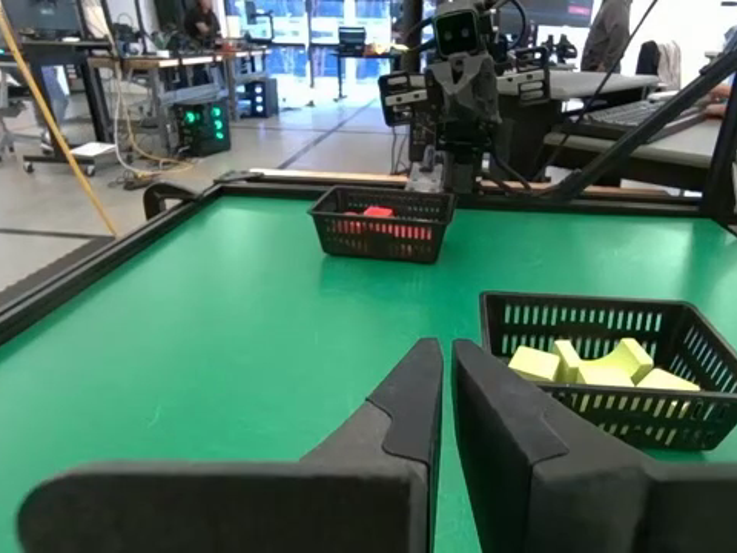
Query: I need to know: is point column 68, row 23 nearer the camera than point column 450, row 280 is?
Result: No
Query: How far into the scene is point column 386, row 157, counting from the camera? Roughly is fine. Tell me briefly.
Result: 375 cm.
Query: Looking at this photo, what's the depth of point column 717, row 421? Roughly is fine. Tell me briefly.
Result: 26 cm from the camera.
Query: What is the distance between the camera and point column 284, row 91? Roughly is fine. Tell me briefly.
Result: Point column 284, row 91 sits about 519 cm away.
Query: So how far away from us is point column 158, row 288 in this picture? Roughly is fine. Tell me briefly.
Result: The camera is 50 cm from point column 158, row 288.
